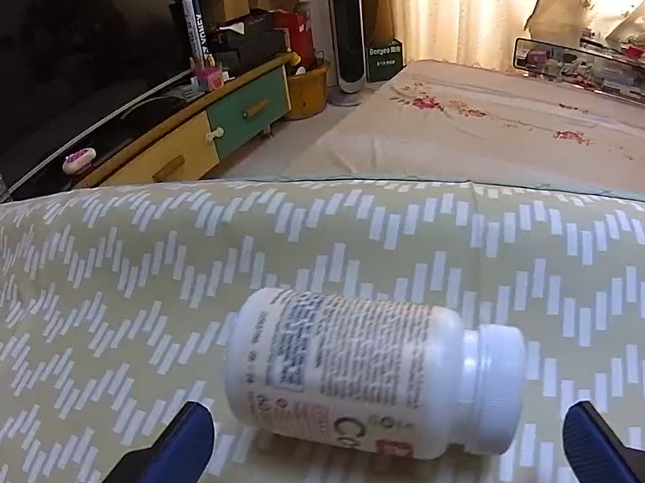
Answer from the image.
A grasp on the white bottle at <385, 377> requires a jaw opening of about 40 millimetres.
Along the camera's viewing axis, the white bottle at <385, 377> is 98 millimetres out.
